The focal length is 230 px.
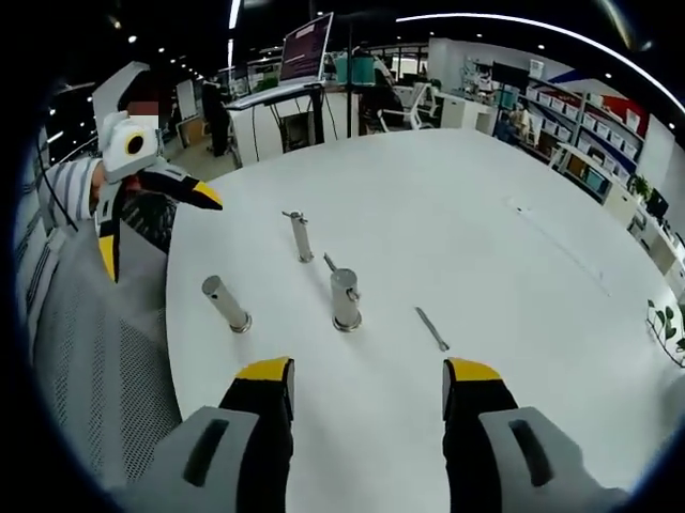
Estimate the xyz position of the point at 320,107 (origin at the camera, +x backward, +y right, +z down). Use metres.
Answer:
(-0.705, -0.137, -0.582)

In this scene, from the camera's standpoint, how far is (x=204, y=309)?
0.21 metres

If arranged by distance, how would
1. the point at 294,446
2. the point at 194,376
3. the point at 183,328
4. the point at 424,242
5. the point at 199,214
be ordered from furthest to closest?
the point at 199,214, the point at 424,242, the point at 183,328, the point at 194,376, the point at 294,446

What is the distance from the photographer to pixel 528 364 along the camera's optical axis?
159 mm

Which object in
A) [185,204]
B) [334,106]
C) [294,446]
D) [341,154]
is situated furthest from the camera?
[334,106]

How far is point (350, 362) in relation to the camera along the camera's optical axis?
178 millimetres

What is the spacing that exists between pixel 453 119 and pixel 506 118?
1.17 metres

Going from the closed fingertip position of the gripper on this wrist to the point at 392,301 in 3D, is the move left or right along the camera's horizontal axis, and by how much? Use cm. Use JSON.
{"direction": "right", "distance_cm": 3.1}

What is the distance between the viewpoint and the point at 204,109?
2.01 m

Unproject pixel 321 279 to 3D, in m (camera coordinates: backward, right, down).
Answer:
(-0.240, -0.038, 0.019)

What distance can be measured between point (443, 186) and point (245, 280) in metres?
0.36

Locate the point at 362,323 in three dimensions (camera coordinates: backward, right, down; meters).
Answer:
(-0.204, 0.005, 0.057)

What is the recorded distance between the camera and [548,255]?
262mm

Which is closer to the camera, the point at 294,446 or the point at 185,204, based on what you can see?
the point at 294,446

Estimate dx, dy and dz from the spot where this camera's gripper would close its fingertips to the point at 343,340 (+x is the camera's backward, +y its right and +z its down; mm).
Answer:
(-67, -16, 8)

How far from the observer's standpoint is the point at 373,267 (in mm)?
251

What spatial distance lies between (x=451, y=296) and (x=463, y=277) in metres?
0.04

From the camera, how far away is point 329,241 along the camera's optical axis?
0.925 feet

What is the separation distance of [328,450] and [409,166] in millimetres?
492

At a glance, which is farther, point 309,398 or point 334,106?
point 334,106

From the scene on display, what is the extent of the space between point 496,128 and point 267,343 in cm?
414.8

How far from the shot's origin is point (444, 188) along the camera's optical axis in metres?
0.38

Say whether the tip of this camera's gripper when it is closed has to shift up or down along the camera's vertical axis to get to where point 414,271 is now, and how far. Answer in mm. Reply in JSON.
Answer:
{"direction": "up", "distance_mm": 50}

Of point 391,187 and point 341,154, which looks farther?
point 341,154

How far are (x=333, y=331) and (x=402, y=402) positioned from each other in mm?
88

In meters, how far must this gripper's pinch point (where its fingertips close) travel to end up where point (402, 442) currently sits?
0.08

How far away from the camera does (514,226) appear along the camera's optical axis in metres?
0.31
